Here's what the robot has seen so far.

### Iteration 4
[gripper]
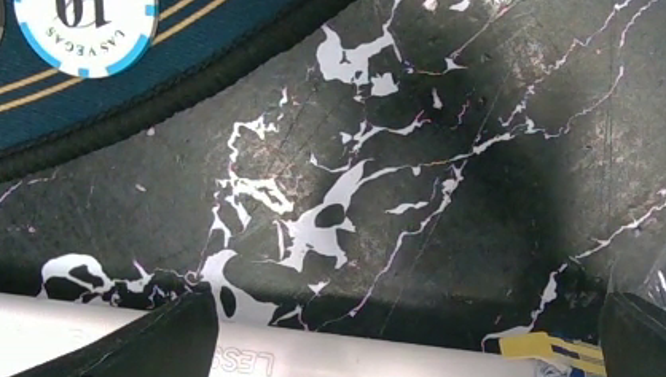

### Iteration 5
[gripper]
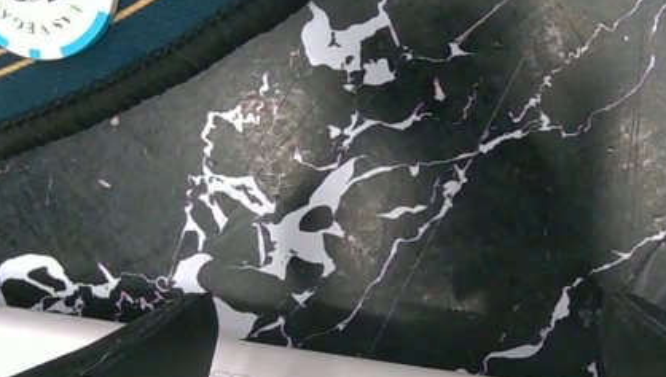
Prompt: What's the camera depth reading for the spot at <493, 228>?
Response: 18 centimetres

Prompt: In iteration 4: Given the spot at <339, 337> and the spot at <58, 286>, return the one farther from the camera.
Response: the spot at <58, 286>

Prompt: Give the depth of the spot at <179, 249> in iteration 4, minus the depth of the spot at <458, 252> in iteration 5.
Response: 4 centimetres

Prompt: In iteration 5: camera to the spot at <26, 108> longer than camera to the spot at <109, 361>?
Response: yes

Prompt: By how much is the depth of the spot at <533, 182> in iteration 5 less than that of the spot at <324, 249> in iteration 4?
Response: 4 centimetres

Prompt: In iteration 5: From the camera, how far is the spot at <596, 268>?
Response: 17 centimetres

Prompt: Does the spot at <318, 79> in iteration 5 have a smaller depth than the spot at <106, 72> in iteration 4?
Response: yes

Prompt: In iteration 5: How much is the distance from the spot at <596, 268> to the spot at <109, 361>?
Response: 12 centimetres

